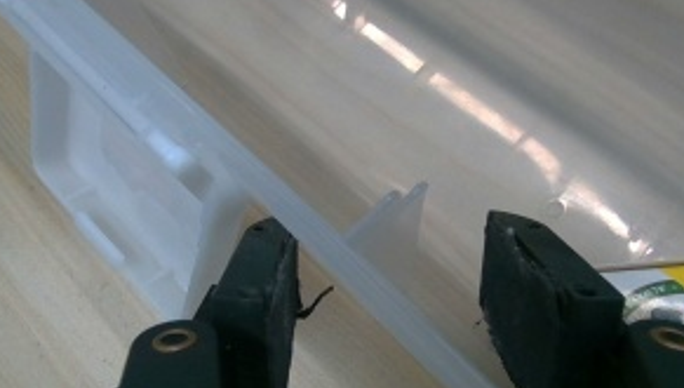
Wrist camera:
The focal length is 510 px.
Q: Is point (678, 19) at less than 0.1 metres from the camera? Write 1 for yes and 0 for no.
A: 0
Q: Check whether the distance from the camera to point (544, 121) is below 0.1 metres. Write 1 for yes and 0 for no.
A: 0
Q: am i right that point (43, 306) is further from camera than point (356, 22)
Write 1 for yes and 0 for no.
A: 0
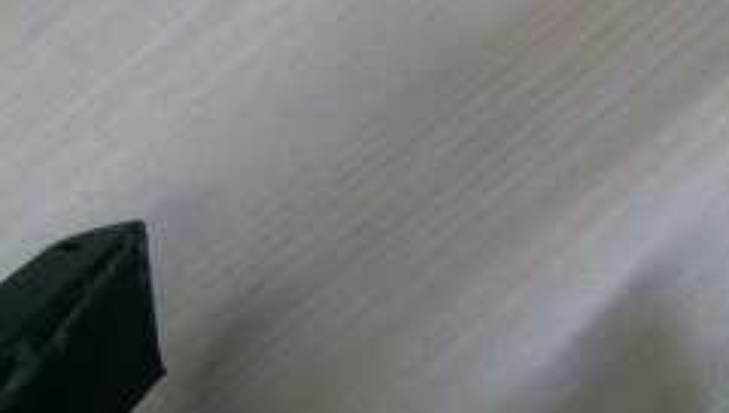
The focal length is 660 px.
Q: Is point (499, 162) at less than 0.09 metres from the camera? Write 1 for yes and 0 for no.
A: 0
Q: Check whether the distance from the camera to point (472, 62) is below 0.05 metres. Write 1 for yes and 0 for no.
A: 0
